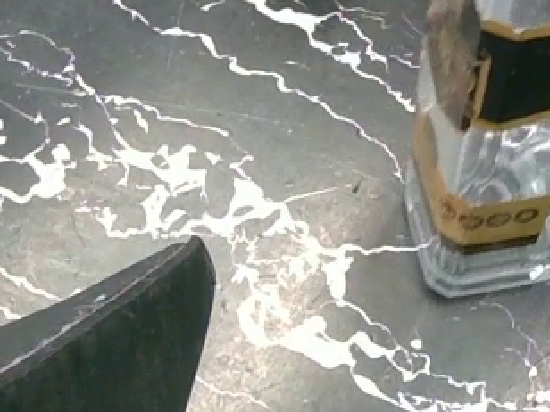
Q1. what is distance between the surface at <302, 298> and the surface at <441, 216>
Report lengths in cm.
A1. 8.2 centimetres.

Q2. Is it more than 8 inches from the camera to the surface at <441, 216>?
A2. Yes.

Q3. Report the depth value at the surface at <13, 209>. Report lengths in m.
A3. 0.352 metres.

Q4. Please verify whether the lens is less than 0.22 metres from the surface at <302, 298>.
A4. No.

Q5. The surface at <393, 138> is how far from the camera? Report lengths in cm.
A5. 36.3 centimetres.

